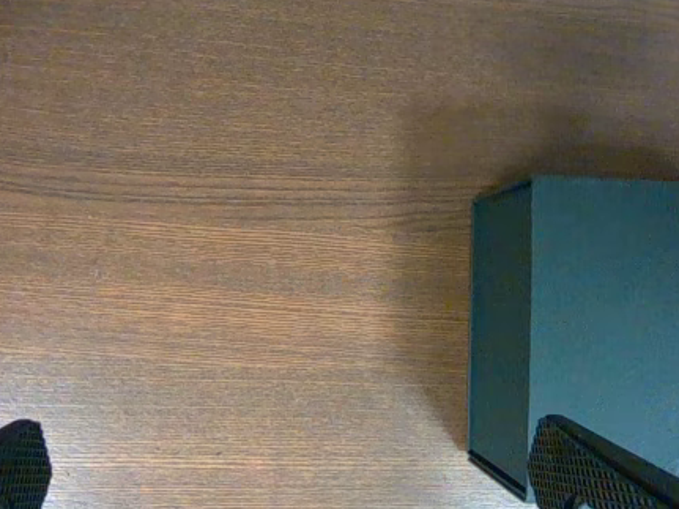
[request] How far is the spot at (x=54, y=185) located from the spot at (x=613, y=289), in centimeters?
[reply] About 36.1 cm, straight-line.
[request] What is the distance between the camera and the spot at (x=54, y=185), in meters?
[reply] 0.338 m or so.
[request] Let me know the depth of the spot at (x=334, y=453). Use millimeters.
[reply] It's roughly 356 mm from the lens.
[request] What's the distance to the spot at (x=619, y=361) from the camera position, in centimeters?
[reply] 30.1 cm.
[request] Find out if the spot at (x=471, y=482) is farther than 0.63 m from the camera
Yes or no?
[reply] No
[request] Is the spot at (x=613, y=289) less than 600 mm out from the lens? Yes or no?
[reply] Yes
